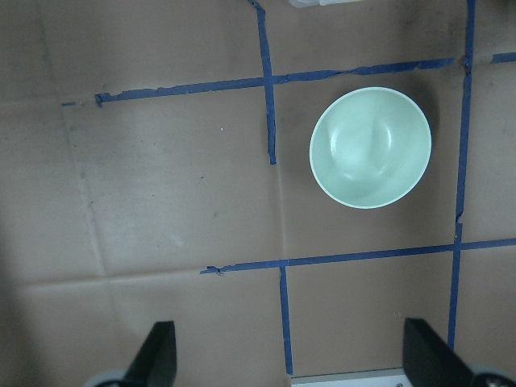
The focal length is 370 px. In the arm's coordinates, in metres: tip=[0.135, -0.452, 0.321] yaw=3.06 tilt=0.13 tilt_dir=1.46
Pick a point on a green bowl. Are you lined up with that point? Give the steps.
Green bowl: pixel (372, 139)
Spot straight below the gripper: (270, 183)
Offset right in the picture ≈ 0.126 m
Offset up in the picture ≈ 0.055 m
Picture right, in the arm's axes = (cos(yaw), sin(yaw)) = (cos(3.06), sin(3.06)) = (-0.997, 0.082)
Picture up, in the arm's axes = (-sin(yaw), cos(yaw)) = (-0.082, -0.997)
Move = offset right * picture right + offset up * picture up = 0.126 * (-0.997, 0.082) + 0.055 * (-0.082, -0.997) = (-0.130, -0.045) m
New position = tip + move = (0.135, -0.452) + (-0.130, -0.045) = (0.005, -0.497) m
Distance to move = sqrt((-0.130)^2 + (-0.045)^2) = 0.138 m
Lined up (within 0.02 m)? 0.138 >= 0.02, so no
